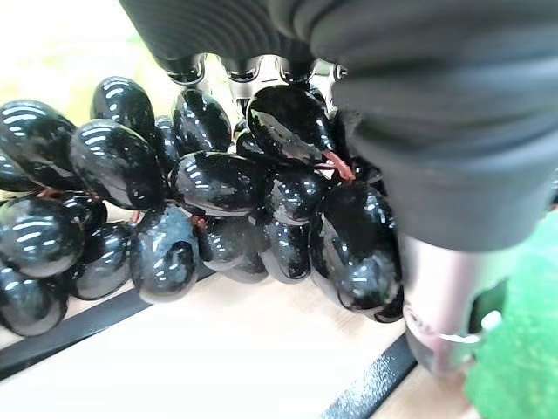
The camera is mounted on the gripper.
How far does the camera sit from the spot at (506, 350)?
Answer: 9.3 cm
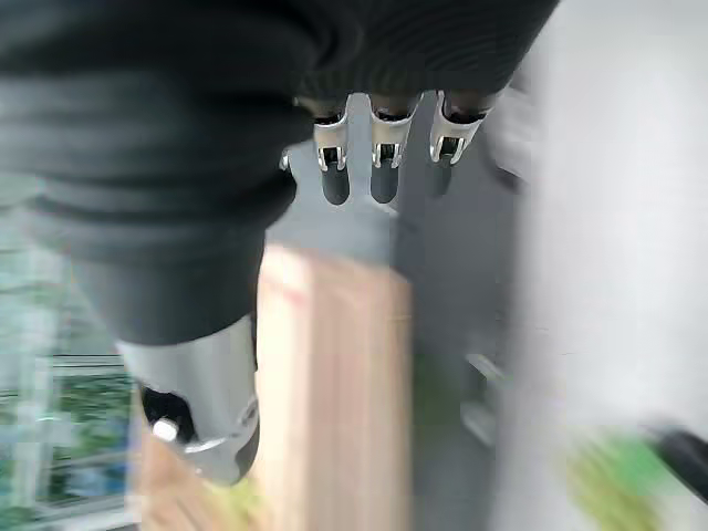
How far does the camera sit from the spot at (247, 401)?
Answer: 8.6 cm
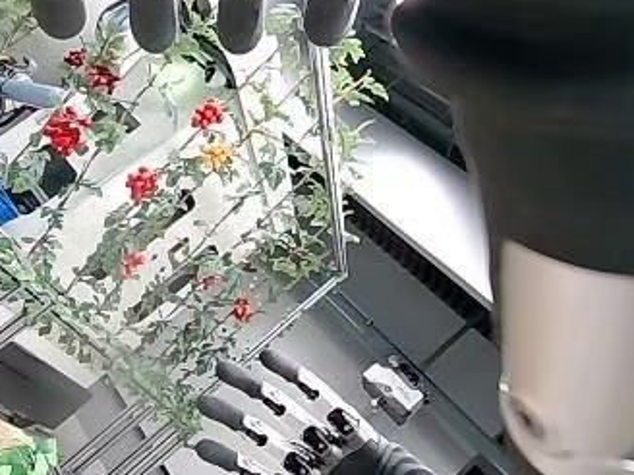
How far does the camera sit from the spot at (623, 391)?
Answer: 12.3 cm
